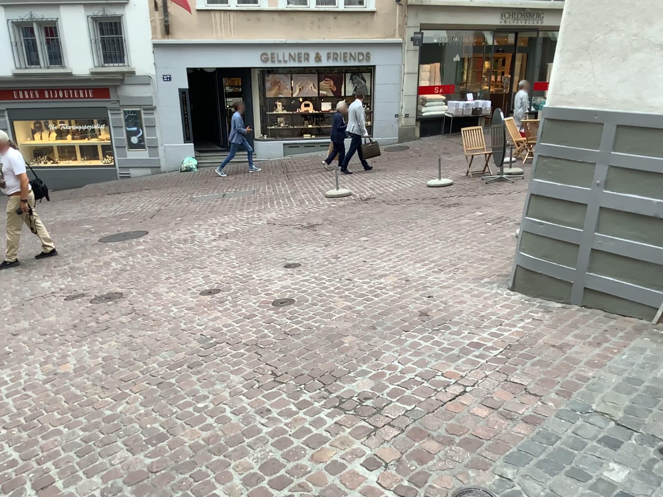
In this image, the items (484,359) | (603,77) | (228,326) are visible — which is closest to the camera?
(484,359)

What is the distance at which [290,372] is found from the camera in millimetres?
3275

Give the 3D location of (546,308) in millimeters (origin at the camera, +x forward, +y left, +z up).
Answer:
(3764, -1510, -406)

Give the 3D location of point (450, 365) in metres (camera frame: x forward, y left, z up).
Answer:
(3.12, -0.71, -0.66)

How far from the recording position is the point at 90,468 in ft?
8.41

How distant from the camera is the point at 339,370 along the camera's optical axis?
3.23m

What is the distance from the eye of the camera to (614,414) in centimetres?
248

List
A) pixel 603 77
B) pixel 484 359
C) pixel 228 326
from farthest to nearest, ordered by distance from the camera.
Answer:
pixel 228 326
pixel 603 77
pixel 484 359

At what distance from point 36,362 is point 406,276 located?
296cm

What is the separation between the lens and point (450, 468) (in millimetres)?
2260

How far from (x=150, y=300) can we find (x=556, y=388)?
3.53m

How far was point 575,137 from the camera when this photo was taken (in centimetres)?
372

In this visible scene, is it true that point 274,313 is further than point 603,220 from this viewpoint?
Yes

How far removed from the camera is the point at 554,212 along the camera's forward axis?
390 cm

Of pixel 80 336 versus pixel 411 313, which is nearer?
pixel 411 313

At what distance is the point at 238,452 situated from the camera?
2.55m

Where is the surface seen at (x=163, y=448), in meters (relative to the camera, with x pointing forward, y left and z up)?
(2.66, 0.79, -0.96)

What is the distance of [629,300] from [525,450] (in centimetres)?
174

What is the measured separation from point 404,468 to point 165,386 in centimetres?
165

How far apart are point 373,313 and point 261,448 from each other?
169cm

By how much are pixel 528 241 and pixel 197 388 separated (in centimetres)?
259

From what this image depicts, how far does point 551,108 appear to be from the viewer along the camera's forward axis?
386 centimetres

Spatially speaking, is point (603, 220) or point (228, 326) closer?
point (603, 220)
